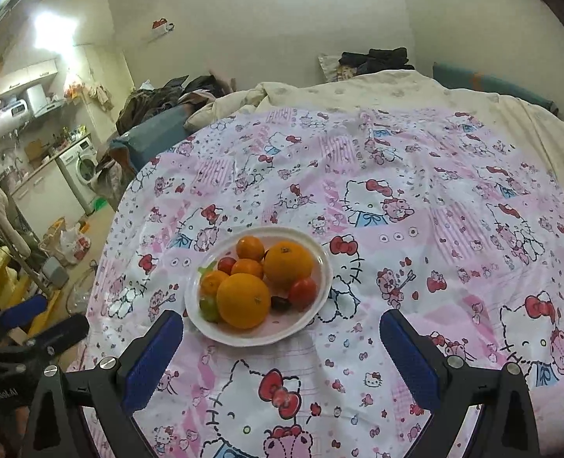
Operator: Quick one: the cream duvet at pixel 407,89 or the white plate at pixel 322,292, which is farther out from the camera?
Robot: The cream duvet.
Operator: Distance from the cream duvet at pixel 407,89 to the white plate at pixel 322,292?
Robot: Roughly 1.141 metres.
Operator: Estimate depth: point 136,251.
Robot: Roughly 0.392 metres.
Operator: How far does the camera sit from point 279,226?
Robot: Roughly 0.375 metres.
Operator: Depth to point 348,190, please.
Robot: Roughly 0.436 metres.
